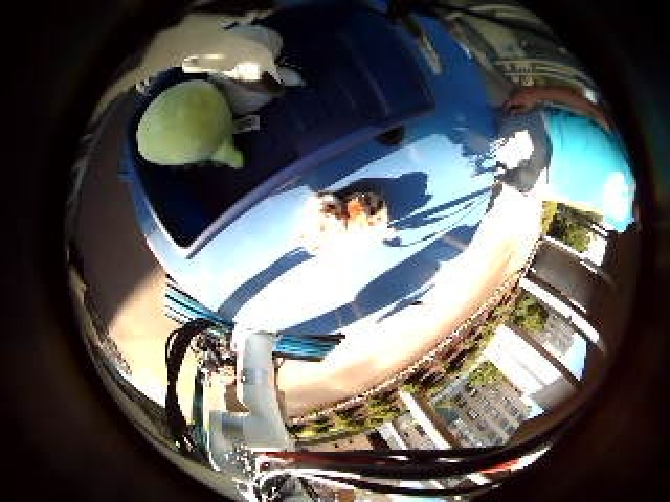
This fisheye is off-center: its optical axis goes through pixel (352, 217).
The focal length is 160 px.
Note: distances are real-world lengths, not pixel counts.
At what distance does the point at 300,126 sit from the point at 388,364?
12.253 feet

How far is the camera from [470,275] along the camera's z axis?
2348mm

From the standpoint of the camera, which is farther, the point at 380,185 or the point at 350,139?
the point at 380,185

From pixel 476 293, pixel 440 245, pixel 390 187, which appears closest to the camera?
pixel 390 187

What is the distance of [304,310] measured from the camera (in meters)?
0.345

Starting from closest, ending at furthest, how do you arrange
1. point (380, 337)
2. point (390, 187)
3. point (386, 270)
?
1. point (390, 187)
2. point (386, 270)
3. point (380, 337)

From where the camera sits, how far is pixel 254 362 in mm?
267

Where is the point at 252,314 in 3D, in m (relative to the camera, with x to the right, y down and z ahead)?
(-0.225, 0.189, 0.298)

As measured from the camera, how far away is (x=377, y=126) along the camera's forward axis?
158 millimetres

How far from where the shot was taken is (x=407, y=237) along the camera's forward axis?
37.6cm

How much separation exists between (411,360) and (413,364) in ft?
2.027

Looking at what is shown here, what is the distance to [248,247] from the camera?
250mm

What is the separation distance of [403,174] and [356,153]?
111mm

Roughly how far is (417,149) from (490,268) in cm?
408.4

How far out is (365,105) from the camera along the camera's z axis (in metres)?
0.226

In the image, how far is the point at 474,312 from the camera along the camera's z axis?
355.6 cm

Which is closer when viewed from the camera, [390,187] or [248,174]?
[248,174]

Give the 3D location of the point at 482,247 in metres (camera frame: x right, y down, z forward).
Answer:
(2.276, 0.274, 2.223)

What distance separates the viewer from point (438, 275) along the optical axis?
505 mm

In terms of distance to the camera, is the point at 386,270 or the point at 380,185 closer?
the point at 380,185

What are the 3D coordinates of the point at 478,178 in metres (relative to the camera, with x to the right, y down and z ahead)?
(0.422, -0.176, 0.416)

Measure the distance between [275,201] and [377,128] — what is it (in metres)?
0.188

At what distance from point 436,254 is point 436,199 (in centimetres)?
17.7
